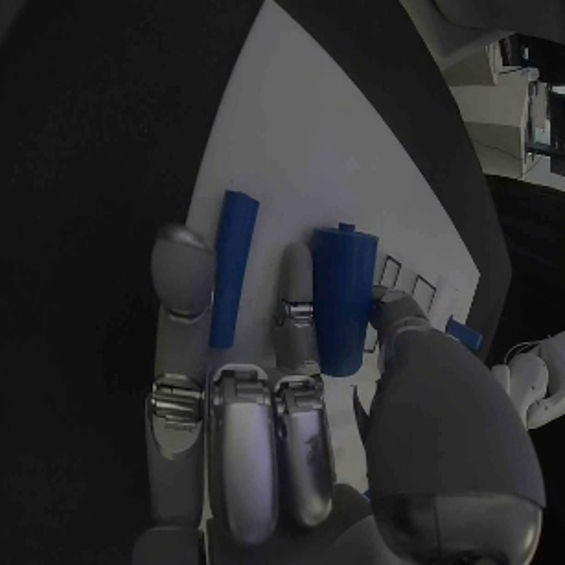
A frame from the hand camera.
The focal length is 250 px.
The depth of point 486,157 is 105.4 centimeters.
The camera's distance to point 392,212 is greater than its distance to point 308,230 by 3.2 centimeters.
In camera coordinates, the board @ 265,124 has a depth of 10.8 centimeters.
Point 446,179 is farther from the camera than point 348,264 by 8.4 centimeters.
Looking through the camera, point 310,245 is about 13.3 centimeters away.
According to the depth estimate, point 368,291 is 11.9 centimeters from the camera.
